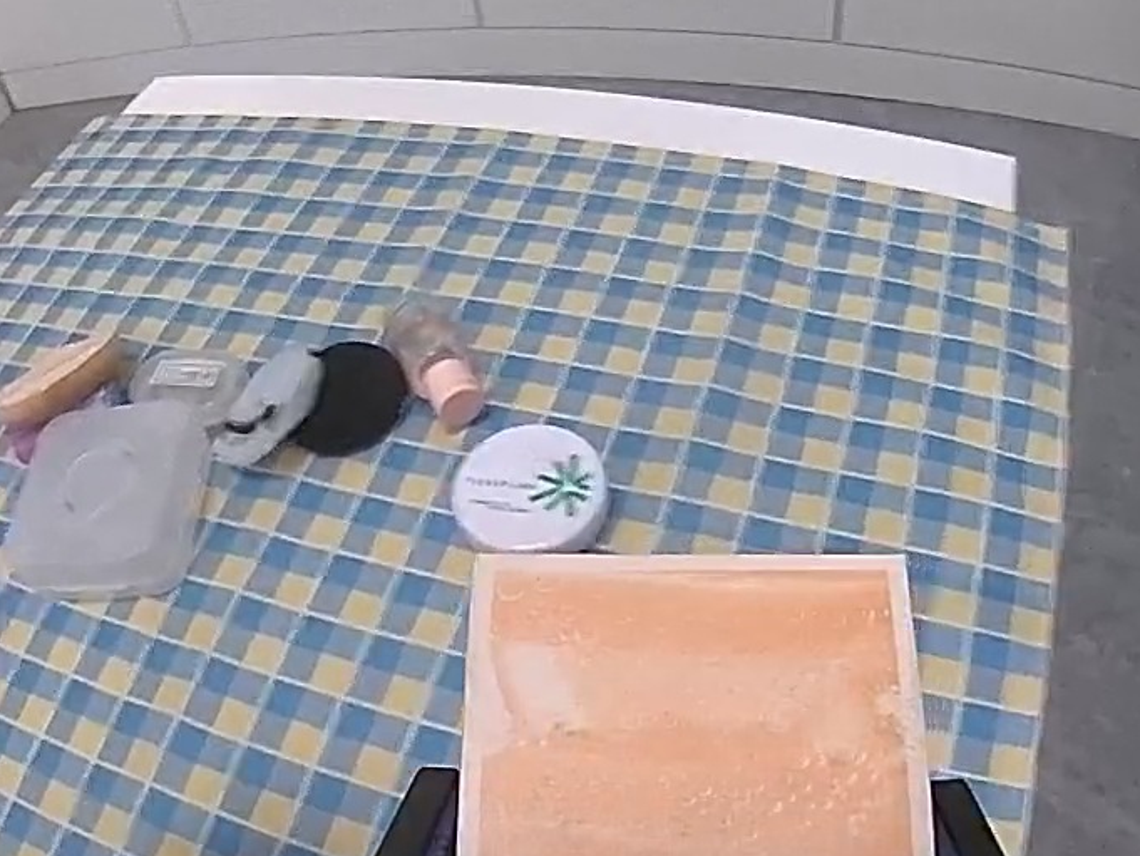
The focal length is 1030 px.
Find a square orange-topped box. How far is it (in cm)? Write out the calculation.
Location: (698, 819)
Edges: (460, 781), (927, 783)
Apparent size = √((927 - 460)² + (783 - 781)²) = 467 px
True size ≈ 4.9 cm
Depth = focal length · true size / apparent size = 1030 · 4.9 / 467 = 10.8 cm
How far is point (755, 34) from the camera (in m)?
1.213
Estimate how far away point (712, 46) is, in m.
1.239
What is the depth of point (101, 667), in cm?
35.4
